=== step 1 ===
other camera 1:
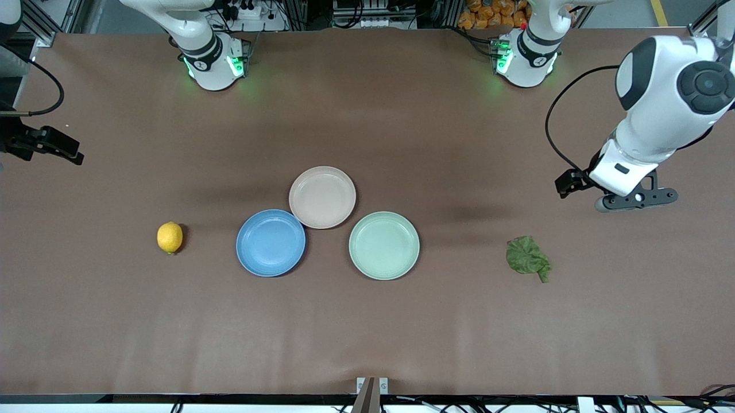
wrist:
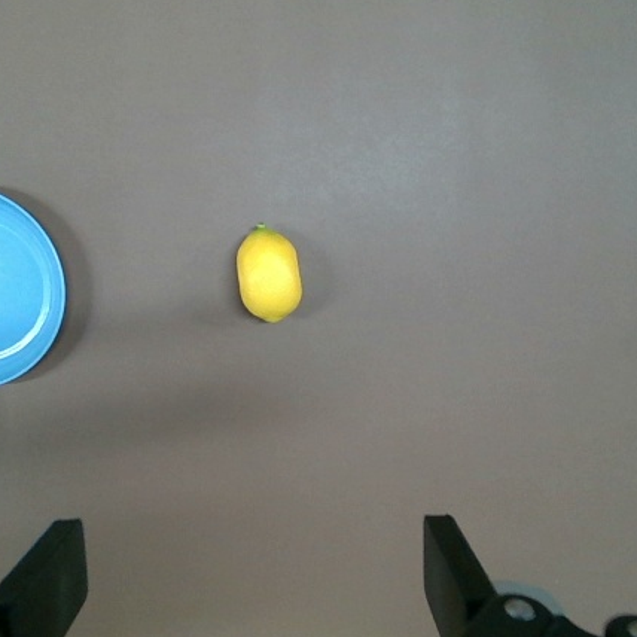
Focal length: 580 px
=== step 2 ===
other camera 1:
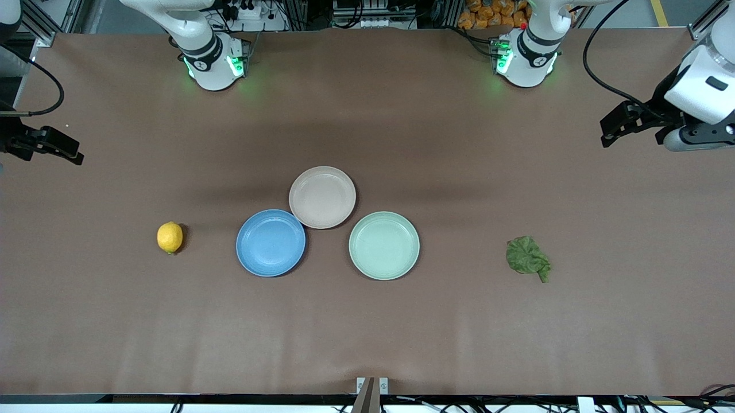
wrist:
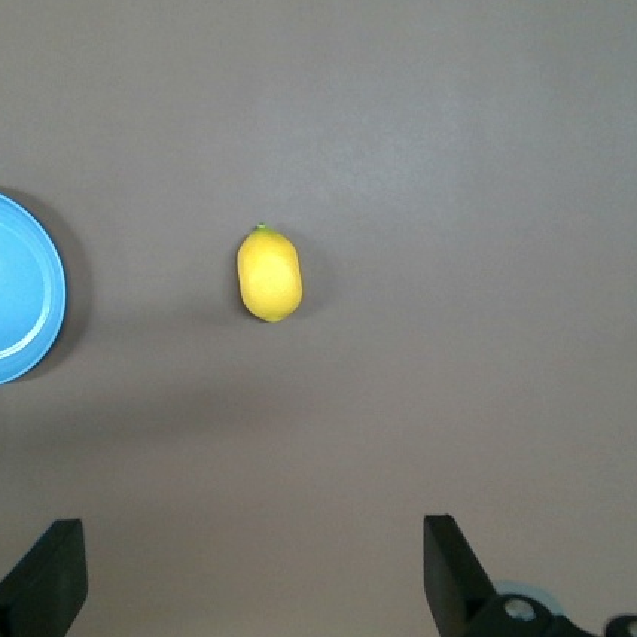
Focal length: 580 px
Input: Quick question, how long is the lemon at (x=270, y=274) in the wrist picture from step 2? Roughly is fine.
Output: 9 centimetres
